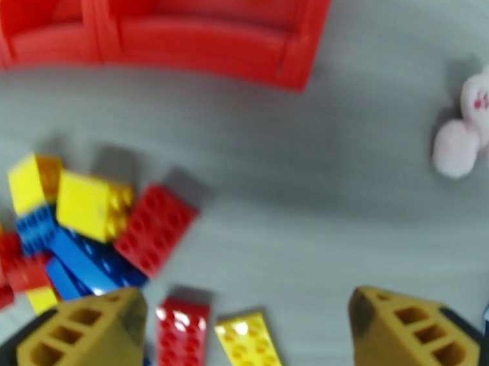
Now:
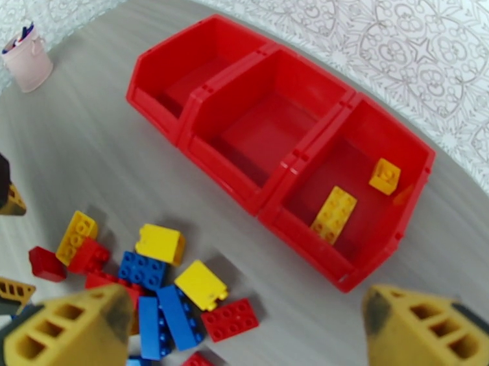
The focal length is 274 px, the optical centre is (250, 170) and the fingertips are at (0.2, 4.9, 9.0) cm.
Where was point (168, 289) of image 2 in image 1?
[59, 237]
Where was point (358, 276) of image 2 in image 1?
[303, 52]
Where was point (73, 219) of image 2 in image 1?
out of view
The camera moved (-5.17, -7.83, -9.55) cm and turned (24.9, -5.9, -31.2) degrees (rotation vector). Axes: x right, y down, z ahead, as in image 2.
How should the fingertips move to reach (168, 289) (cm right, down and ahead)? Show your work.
Same point in image 1: (59, 237)
Lens distortion: too large to triangulate
Depth ≈ 22.7 cm
Right of the camera ≈ -7.6 cm
Down from the camera ≈ 11.0 cm
Offset = (right, down, depth) − fingertips = (-7.6, 11.0, 22.7) − (0.2, 4.9, 9.0) = (-7.8, 6.1, 13.7) cm
Between the fingers? no
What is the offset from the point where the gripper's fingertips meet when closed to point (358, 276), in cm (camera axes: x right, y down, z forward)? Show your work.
Same point in image 1: (303, 52)
Lens distortion: too large to triangulate
Depth ≈ 22.3 cm
Right of the camera ≈ 10.1 cm
Down from the camera ≈ 9.8 cm
Offset = (right, down, depth) − fingertips = (10.1, 9.8, 22.3) − (0.2, 4.9, 9.0) = (9.9, 4.9, 13.3) cm
Between the fingers? no
